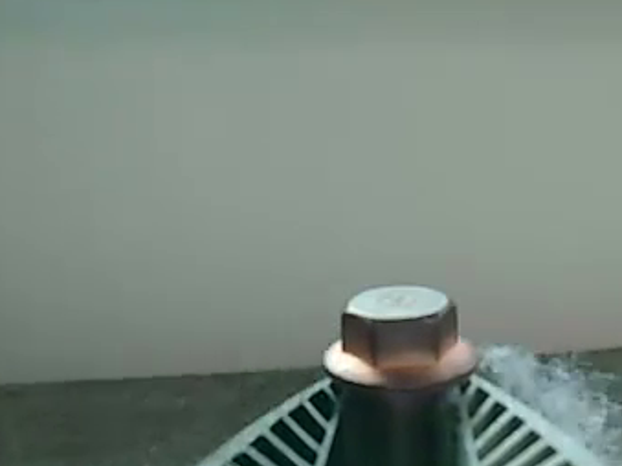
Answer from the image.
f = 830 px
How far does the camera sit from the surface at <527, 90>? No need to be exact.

47 centimetres

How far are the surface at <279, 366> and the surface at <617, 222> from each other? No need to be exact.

24 centimetres

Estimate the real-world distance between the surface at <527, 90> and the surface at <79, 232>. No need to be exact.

27 centimetres

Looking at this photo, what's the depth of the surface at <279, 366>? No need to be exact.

54 centimetres

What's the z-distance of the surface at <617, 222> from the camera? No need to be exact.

51 centimetres

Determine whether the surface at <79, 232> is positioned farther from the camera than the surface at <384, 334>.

yes

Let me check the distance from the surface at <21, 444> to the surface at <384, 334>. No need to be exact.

41 centimetres

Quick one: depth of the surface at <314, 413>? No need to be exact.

12 centimetres

